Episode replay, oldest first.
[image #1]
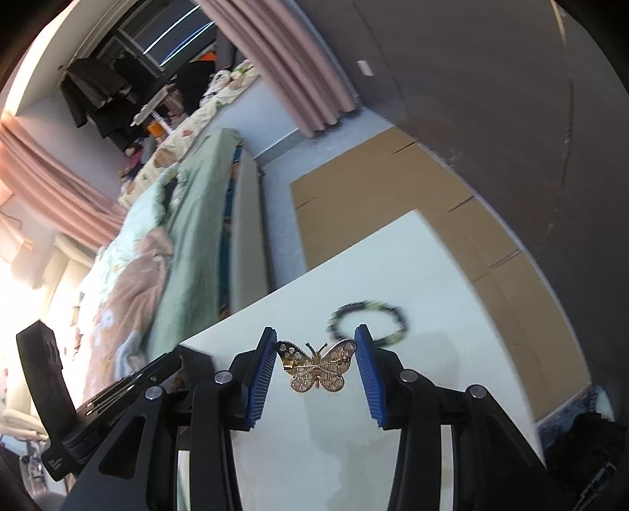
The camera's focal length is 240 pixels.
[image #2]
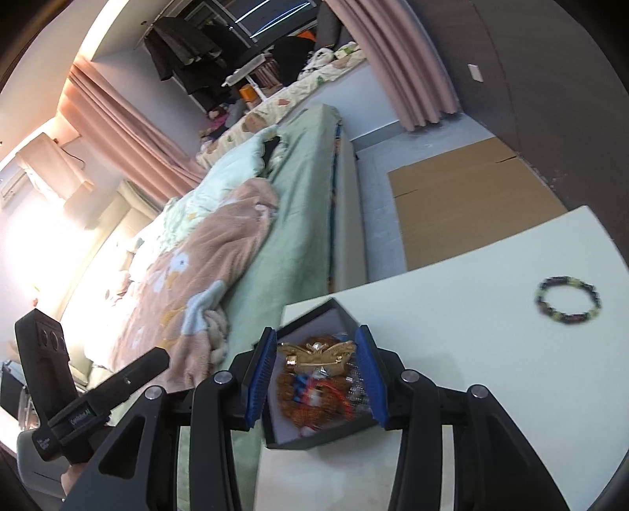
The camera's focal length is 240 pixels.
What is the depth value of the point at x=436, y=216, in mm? 853
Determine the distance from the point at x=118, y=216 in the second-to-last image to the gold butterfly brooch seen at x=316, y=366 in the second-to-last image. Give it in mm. 2199
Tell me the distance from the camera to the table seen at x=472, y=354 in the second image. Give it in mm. 172
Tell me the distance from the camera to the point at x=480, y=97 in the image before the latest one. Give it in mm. 362
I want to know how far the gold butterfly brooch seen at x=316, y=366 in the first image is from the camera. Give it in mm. 118
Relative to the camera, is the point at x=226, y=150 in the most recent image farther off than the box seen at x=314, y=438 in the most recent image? yes
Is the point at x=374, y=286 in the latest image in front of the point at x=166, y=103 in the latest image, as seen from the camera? yes
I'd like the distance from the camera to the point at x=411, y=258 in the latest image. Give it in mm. 819
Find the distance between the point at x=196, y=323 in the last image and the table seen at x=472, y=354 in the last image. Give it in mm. 393
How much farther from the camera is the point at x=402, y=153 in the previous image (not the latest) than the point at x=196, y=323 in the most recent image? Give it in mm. 602
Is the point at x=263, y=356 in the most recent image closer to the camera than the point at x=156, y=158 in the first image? yes
